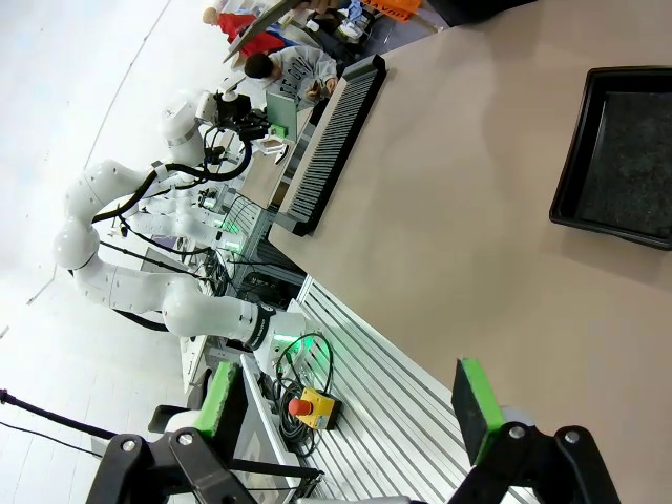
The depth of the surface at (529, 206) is 39cm.
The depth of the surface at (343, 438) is 76cm.
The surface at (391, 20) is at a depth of 318cm.
